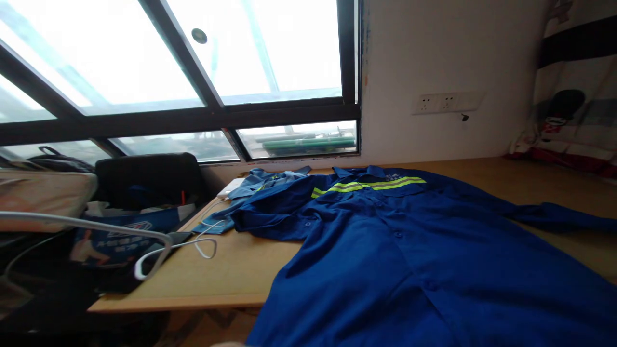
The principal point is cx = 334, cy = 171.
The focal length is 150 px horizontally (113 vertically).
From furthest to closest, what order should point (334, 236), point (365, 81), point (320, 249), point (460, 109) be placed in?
point (460, 109), point (365, 81), point (334, 236), point (320, 249)

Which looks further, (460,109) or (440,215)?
(460,109)

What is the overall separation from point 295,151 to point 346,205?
19.66 inches

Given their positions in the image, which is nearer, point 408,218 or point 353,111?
point 408,218

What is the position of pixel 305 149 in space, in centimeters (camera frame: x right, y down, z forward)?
(-15.1, -15.0, 78.5)

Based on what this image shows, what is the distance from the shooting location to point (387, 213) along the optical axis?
420 millimetres

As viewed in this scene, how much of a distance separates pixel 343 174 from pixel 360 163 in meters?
0.156

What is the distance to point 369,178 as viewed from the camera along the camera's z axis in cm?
61.3

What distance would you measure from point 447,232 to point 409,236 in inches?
3.13

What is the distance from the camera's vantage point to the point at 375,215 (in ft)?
1.397

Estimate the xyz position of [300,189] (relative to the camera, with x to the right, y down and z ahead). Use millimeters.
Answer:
(-116, 83, 506)

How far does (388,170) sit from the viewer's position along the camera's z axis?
2.199 ft

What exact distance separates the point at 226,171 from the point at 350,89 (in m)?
0.771

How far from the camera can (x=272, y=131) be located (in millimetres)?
1314

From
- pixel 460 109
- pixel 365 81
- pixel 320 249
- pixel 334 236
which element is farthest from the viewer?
pixel 460 109

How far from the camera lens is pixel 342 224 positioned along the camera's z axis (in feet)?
1.316

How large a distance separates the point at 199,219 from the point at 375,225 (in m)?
0.551

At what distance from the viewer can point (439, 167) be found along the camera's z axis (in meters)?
0.668

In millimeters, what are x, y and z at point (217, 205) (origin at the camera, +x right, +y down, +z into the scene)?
(-417, 160, 535)

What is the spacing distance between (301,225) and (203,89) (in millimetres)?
710

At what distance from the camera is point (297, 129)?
1.294m

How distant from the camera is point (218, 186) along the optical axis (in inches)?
30.33

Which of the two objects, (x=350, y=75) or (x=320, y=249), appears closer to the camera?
(x=320, y=249)
